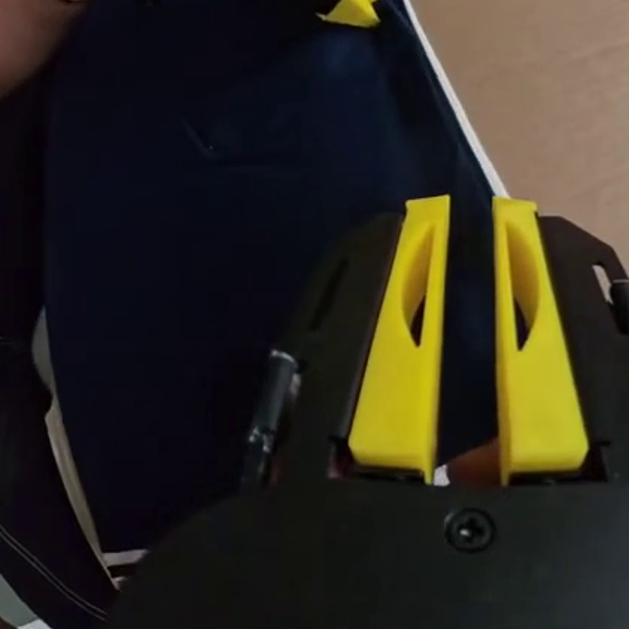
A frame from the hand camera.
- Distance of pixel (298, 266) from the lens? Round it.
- Roughly 31 cm from the viewpoint.
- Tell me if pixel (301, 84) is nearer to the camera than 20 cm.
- no
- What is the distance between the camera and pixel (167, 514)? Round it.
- 35 cm.
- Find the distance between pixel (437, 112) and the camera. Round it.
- Around 27 cm.
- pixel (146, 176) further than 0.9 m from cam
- no
